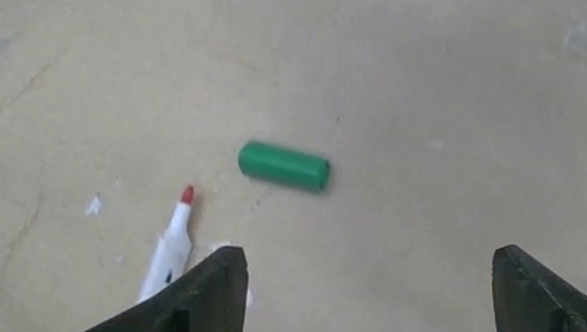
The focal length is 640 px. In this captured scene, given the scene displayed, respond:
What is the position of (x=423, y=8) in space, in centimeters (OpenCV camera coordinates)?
(4.6, -5.6, 22.4)

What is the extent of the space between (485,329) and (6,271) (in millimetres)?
186

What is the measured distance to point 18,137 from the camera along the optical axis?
10.64 inches

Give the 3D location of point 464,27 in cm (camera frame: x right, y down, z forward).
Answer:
(6.0, -4.8, 21.9)

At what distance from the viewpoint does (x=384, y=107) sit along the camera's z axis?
0.225 metres

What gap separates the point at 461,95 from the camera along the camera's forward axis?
21.7cm

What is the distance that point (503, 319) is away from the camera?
0.438ft

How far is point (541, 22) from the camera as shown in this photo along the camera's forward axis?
0.691ft

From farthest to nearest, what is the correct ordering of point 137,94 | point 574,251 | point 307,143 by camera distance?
point 137,94 → point 307,143 → point 574,251

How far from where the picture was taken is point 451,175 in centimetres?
21.5

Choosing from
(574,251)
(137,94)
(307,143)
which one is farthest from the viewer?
(137,94)

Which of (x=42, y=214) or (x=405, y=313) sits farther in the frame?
(x=42, y=214)

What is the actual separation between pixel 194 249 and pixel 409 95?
9.6cm

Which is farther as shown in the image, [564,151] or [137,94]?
[137,94]

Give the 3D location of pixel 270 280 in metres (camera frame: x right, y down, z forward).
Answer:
(-0.008, 0.041, 0.231)

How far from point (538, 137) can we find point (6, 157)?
206mm

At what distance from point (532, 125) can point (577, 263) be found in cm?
4.8

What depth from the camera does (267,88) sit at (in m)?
0.239

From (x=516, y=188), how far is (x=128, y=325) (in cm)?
14.8

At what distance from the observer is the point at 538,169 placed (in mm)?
206

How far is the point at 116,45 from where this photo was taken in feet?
0.855

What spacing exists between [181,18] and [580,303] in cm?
19.4

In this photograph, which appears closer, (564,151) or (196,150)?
(564,151)
